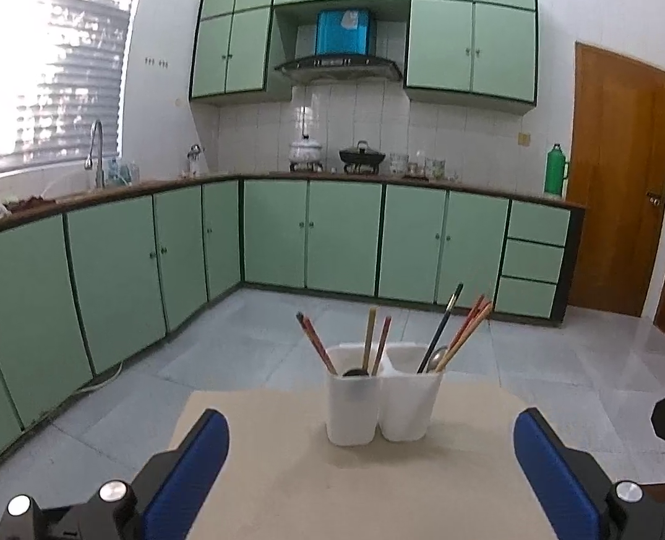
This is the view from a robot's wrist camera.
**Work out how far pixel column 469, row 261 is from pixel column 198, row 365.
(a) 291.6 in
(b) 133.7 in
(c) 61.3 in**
c

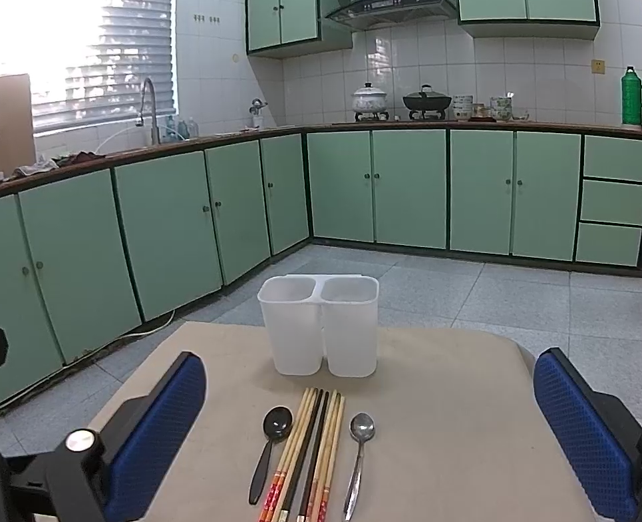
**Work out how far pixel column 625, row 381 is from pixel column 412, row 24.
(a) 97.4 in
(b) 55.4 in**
a

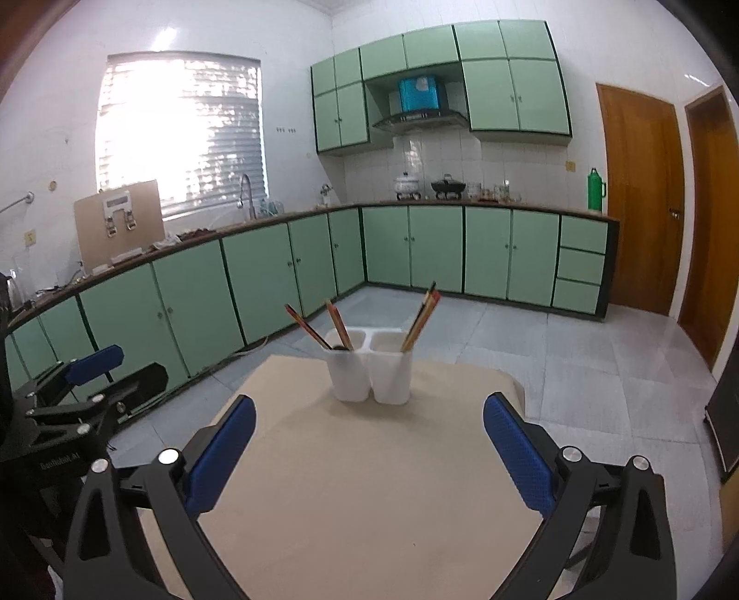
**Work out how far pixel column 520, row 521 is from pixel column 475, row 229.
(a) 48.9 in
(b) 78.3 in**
b

